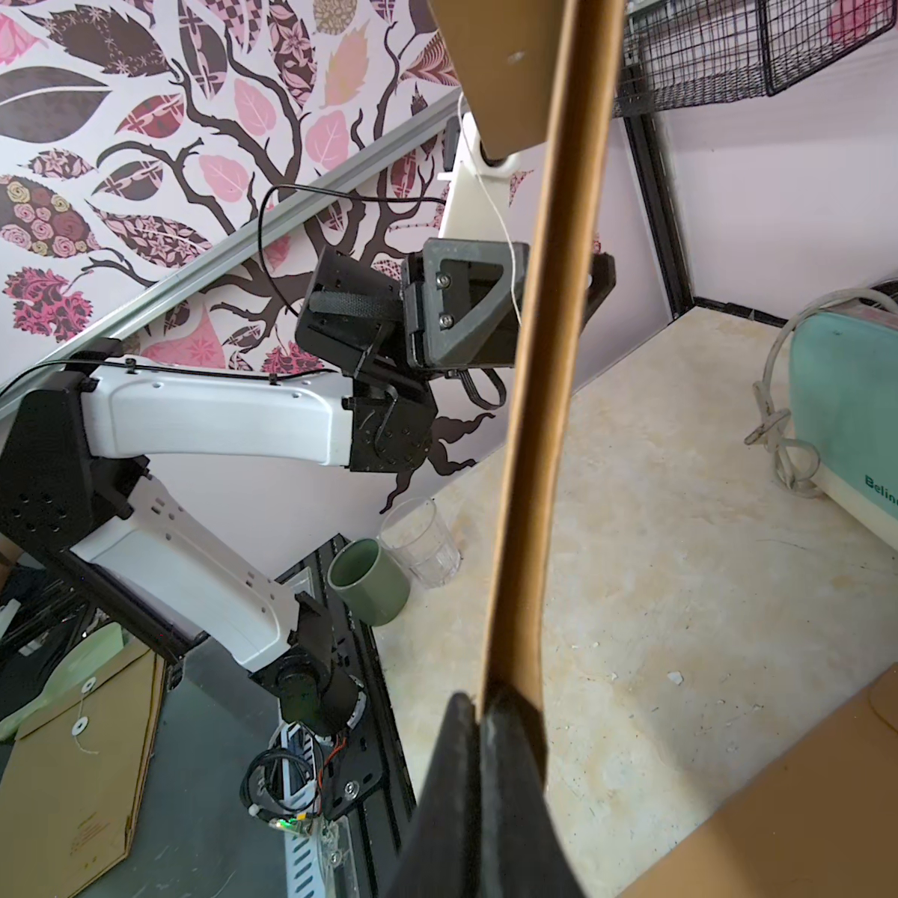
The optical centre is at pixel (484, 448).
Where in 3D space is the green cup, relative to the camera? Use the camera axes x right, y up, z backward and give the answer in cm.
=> [-13.3, -17.5, -62.8]
